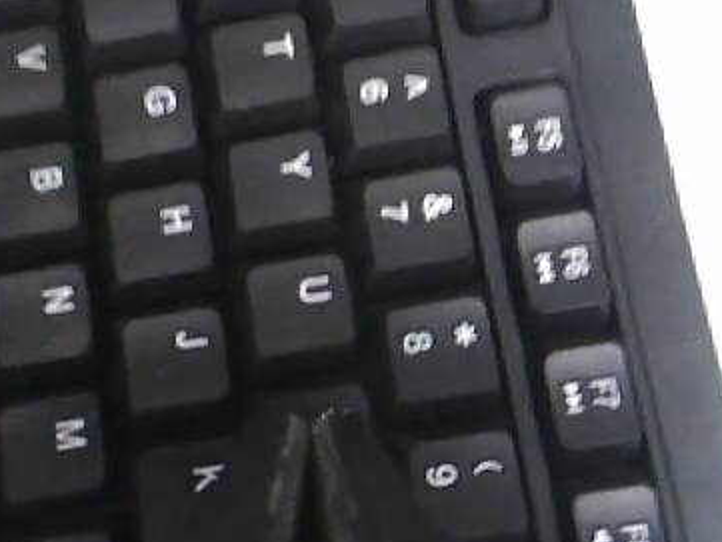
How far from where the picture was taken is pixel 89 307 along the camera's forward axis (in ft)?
0.463

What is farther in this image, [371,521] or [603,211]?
[603,211]

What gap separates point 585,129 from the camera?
0.488ft

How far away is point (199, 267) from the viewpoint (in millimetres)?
142

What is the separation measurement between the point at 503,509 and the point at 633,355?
28mm

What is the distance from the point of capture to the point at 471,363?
0.140 meters

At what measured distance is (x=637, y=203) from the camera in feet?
0.479

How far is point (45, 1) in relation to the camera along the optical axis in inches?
5.91

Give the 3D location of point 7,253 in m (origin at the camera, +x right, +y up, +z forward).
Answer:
(-0.053, 0.003, 0.144)

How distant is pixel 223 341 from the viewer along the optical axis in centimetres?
14.1

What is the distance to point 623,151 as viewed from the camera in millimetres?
148

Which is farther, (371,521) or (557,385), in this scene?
(557,385)

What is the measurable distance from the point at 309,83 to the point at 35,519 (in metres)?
0.074

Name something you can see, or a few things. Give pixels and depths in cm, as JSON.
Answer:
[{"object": "keyboard", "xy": [159, 121], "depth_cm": 14.7}]

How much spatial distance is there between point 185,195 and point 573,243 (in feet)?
0.185

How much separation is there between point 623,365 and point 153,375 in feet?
0.217

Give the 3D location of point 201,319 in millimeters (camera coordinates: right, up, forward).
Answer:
(-23, -7, 141)
